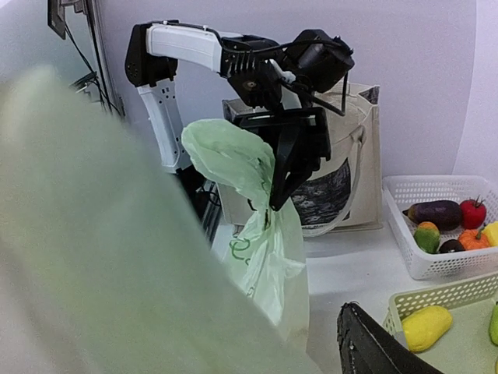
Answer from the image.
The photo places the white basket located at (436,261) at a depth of 359 millimetres.
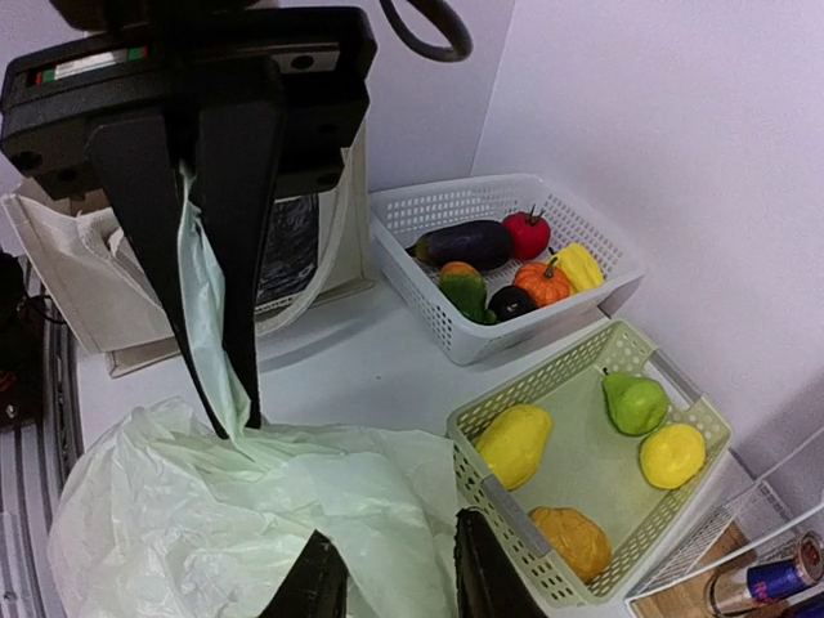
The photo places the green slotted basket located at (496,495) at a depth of 324 millimetres.
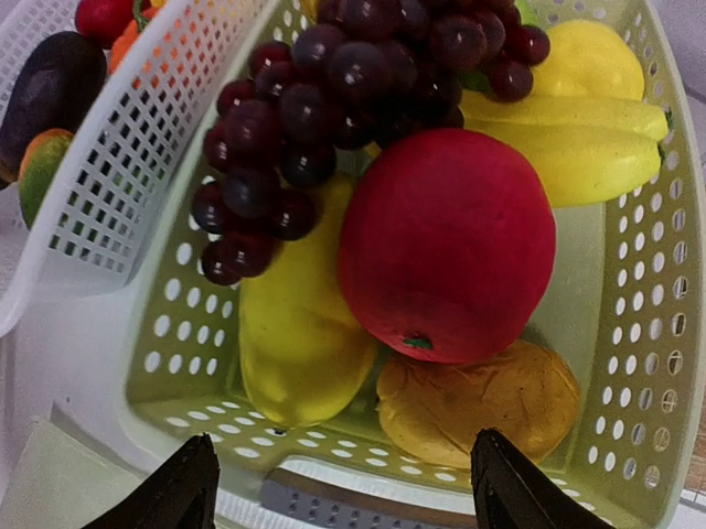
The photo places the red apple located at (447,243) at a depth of 97 millimetres.
